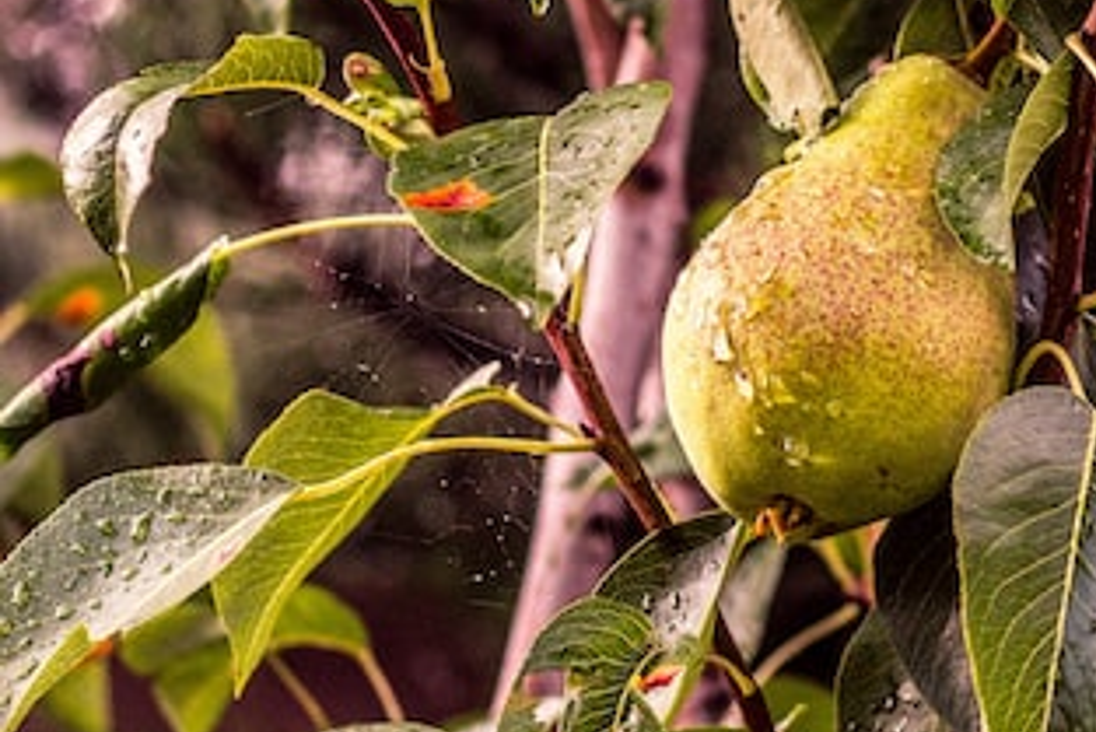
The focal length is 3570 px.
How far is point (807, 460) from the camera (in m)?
0.689
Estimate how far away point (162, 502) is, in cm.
72.9
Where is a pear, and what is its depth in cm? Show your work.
Pixel: (842, 323)
Endpoints: (775, 534), (926, 57)
Apparent span = √((926 − 775)² + (534 − 57)²) = 500 px
Real span ≈ 9.7 cm
Distance = focal length × real span / apparent span = 3570 × 9.7 / 500 = 69.3 cm
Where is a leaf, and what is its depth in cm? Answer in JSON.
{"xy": [1069, 586], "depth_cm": 64.1}
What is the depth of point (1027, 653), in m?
0.633
